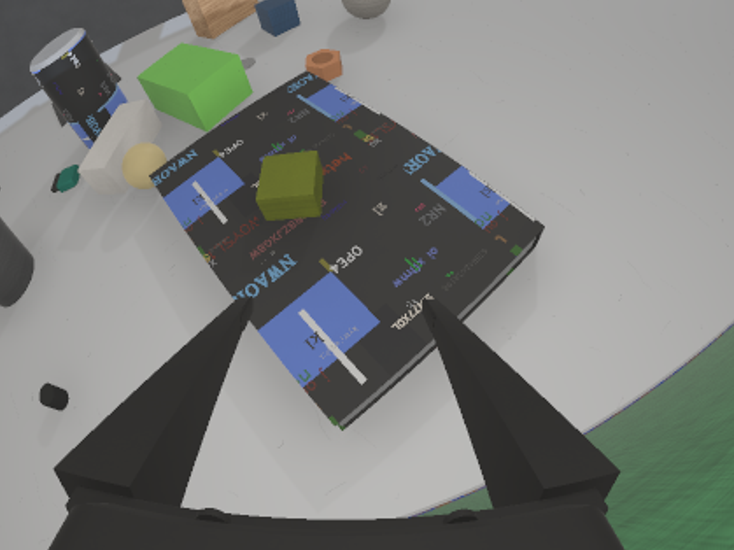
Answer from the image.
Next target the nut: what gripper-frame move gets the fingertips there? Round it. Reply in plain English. 1 cm left, 13 cm up and 24 cm forward to get there.
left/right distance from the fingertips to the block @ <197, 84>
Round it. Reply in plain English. About 12 cm left.
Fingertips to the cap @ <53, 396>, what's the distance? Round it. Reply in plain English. About 22 cm straight-line.
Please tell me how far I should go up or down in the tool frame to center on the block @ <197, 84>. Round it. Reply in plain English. A correction of 11 cm up.
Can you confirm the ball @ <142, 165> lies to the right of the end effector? no
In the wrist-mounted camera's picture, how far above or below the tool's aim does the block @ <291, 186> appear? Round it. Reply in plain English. You need 3 cm up.
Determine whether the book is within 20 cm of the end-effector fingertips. yes
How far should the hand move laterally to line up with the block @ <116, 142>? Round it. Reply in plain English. 20 cm left to line up with the block @ <116, 142>.
